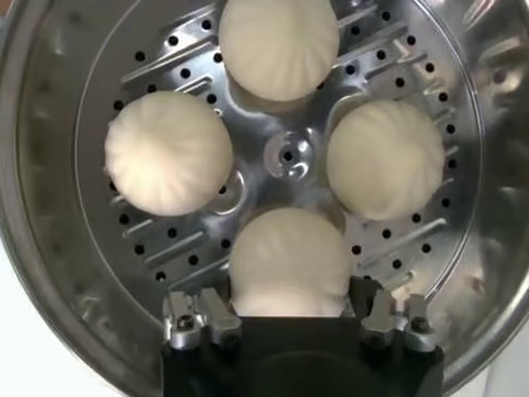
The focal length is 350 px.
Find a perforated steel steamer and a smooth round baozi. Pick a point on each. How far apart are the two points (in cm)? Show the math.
Perforated steel steamer: pixel (507, 162), depth ≈ 21.7 cm
Smooth round baozi: pixel (287, 262), depth ≈ 22.6 cm
Offset in the image plane ≈ 15.0 cm
Depth offset = 22.6 - 21.7 = 0.9 cm
Total distance = √(offset in the image plane² + depth offset²) = √(15.0² + 0.9²) = 15.0 cm
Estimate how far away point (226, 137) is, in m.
0.220
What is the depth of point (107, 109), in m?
0.235
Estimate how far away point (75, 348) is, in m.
0.167
